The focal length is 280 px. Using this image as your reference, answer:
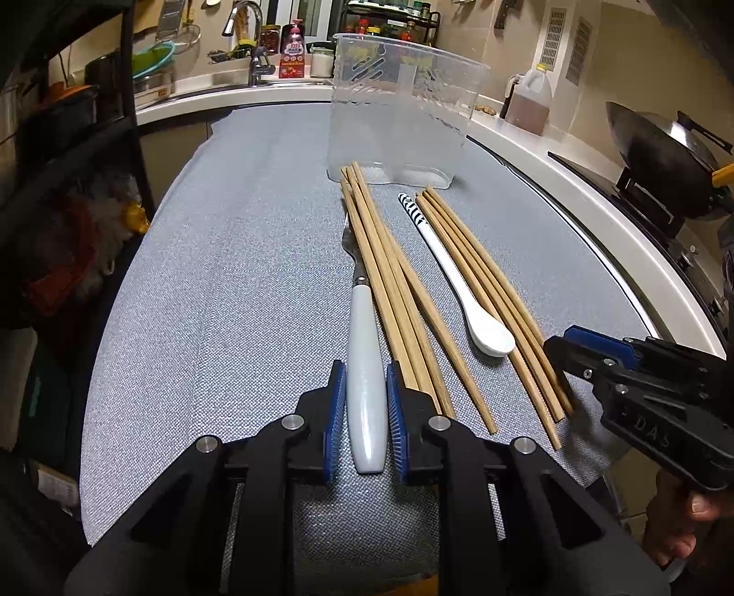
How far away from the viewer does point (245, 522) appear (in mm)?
40

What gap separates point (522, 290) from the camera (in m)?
0.195

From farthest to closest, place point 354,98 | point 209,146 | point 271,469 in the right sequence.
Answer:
1. point 209,146
2. point 354,98
3. point 271,469

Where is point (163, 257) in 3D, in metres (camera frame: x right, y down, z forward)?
(-0.150, -0.030, 0.166)

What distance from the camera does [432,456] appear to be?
2.63 inches

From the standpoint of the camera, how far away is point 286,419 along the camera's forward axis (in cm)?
7.8

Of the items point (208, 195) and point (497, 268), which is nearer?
point (497, 268)

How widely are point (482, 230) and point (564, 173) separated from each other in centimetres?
24.1

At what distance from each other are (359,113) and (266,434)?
0.880ft

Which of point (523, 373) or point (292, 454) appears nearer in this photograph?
point (292, 454)

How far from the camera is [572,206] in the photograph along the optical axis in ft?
0.971

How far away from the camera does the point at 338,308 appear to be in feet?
0.522

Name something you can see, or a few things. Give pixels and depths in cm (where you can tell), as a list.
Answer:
- wok (661, 151)
- striped handle (437, 247): 20.4 cm
- grey mat (229, 298): 15.2 cm
- oil jug (529, 98): 59.0 cm
- clear plastic utensil holder (404, 109)
- white handle (365, 366): 12.4 cm

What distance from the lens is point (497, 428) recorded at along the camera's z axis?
0.392 ft

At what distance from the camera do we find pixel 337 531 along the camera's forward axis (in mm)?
81

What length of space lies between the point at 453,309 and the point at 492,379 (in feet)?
0.169

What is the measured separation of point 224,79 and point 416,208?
1231mm

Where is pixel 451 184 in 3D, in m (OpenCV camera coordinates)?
(0.102, -0.137, 0.311)
